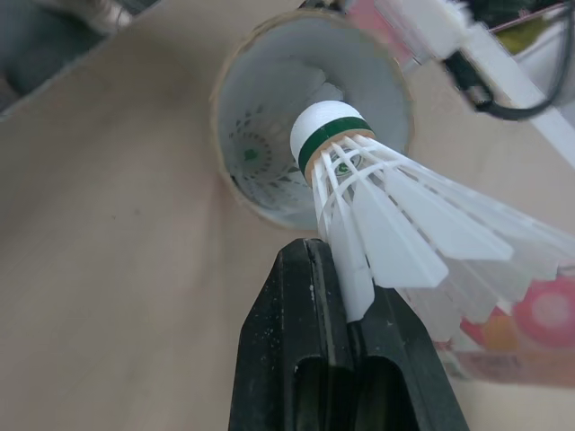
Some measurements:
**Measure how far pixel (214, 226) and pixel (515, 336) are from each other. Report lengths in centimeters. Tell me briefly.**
Straight-line distance, pixel (214, 226) to pixel (515, 336): 18.3 cm.

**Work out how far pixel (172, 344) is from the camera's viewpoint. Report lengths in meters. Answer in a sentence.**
Looking through the camera, pixel (172, 344) is about 0.177 m away.

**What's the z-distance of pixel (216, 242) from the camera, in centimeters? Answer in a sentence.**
Pixel (216, 242) appears at a camera distance of 21.0 cm.

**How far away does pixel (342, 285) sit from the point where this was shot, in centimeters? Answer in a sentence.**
Pixel (342, 285) is at a depth of 6.7 cm.

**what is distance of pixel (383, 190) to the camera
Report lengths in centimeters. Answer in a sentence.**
From the viewpoint of this photo, pixel (383, 190) is 8.0 cm away.

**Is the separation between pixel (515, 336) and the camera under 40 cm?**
Yes

